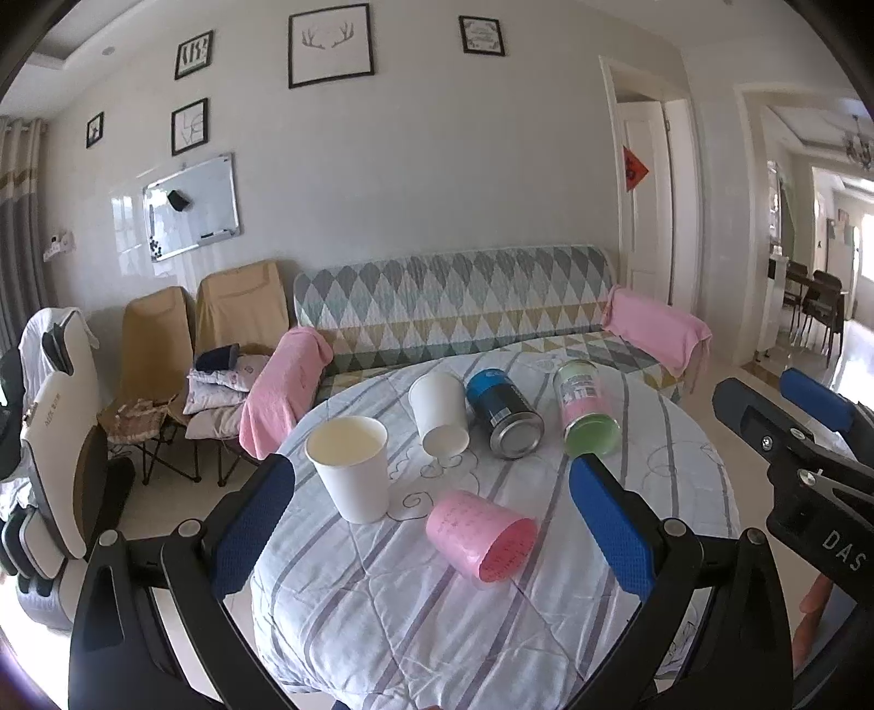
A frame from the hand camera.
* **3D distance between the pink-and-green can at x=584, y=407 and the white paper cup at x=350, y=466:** 0.235 metres.
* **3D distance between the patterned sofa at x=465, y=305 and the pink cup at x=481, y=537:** 1.304 metres.
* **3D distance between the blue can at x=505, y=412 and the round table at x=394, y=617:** 0.226 metres.
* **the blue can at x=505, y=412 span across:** 0.052 metres.
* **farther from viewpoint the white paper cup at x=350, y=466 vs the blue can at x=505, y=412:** The blue can.
